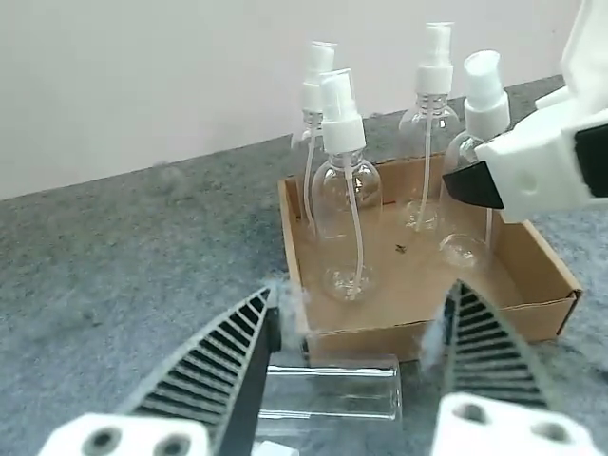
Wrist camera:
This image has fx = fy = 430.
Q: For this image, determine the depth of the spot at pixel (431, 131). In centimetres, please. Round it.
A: About 29 cm.
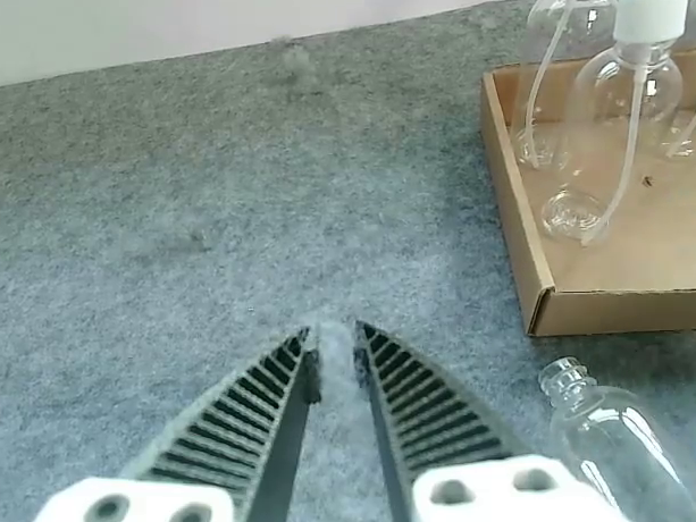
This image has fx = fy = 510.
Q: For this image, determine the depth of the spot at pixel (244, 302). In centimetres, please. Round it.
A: About 27 cm.
